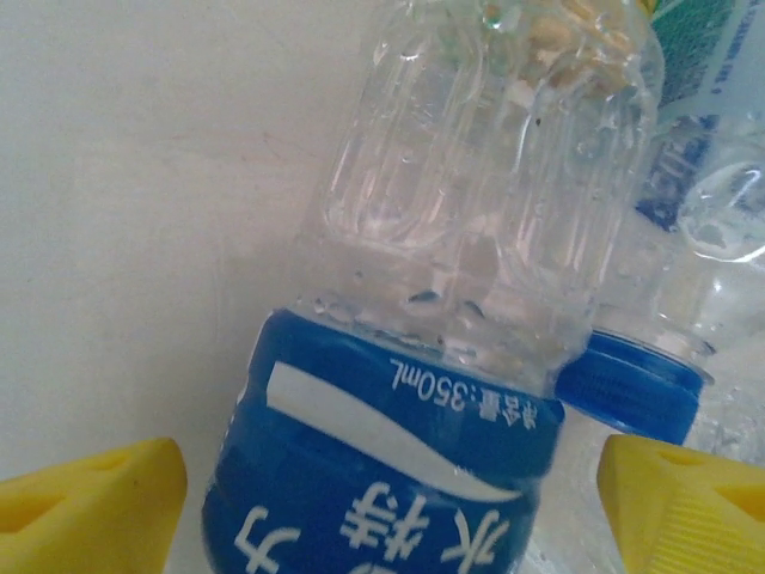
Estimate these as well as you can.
**Please say whether the blue cap lies to the right of the robot's hand.
A. No B. Yes**
B

**Gripper needs to face the blue label near 375,459. What's the shift across and up/down?**
Left 0.1 inches, up 0.8 inches.

**i need the depth for the blue cap
A. 14.8 inches B. 4.1 inches C. 7.8 inches**
B

**how far away is the blue label near 375,459 from the camera in this shot
A. 3.8 inches B. 5.5 inches C. 7.9 inches D. 2.7 inches**
D

